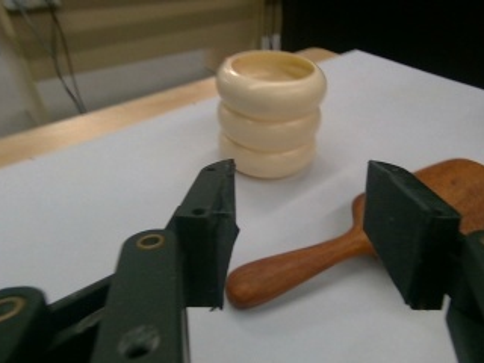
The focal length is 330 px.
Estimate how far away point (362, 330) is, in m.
0.21
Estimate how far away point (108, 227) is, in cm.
27.2
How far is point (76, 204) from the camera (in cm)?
29.0
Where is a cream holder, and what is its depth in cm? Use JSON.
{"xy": [254, 106], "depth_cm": 28.0}
